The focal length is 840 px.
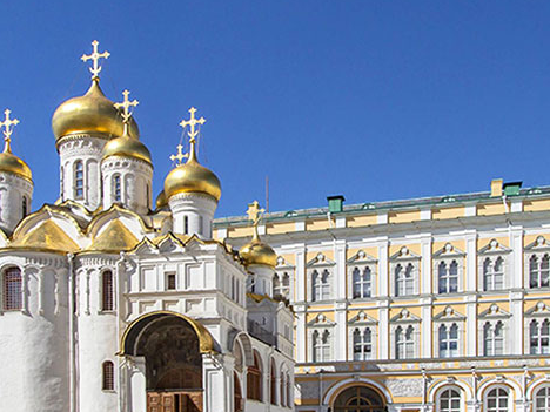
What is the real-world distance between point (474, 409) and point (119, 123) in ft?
68.9

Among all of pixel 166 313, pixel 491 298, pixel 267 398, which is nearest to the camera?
pixel 166 313

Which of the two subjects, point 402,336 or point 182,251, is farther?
point 402,336

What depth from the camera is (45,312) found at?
2944cm

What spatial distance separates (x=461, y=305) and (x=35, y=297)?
70.2 feet

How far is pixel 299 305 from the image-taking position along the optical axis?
43.6 metres

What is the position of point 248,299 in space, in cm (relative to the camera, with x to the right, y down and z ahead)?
(-115, 409, 3636)

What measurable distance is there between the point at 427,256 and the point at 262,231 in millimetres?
8804

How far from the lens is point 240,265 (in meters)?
32.0

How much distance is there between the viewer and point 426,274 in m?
42.1

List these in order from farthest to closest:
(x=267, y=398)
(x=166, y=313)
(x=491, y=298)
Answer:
(x=491, y=298), (x=267, y=398), (x=166, y=313)

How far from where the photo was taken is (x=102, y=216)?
102ft

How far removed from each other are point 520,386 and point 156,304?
19.2 metres

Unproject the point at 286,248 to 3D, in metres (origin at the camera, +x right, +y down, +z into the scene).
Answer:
(0.58, 2.24, 44.40)

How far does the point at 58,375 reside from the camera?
95.6 ft

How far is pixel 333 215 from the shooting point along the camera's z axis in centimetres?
4412

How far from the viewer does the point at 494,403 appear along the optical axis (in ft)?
130

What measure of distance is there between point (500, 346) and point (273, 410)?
12.6 metres

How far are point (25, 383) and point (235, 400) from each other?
7355mm

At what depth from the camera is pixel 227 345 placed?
28.8 metres

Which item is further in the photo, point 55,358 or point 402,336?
point 402,336

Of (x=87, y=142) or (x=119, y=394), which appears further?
(x=87, y=142)

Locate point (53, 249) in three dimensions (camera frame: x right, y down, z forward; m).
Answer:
(-7.91, 1.55, 29.63)
